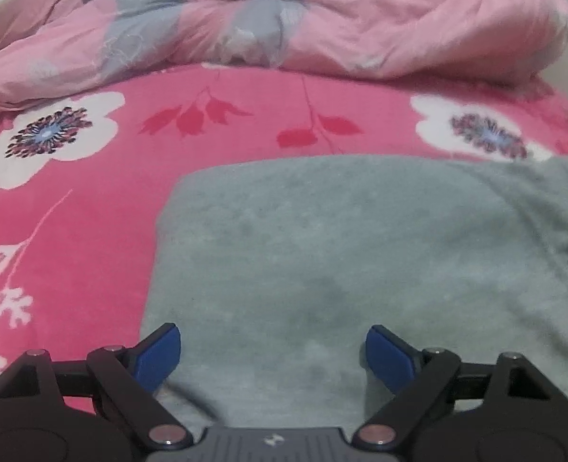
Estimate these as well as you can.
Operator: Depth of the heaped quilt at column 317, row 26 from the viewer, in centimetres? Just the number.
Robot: 52.6
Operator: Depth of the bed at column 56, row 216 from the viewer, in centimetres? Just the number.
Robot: 26.1
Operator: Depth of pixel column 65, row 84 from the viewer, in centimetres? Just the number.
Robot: 44.7
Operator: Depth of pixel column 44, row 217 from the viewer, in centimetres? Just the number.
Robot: 25.9
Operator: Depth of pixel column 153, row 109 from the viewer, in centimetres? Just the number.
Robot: 43.0
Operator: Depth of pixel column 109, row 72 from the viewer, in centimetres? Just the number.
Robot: 48.2
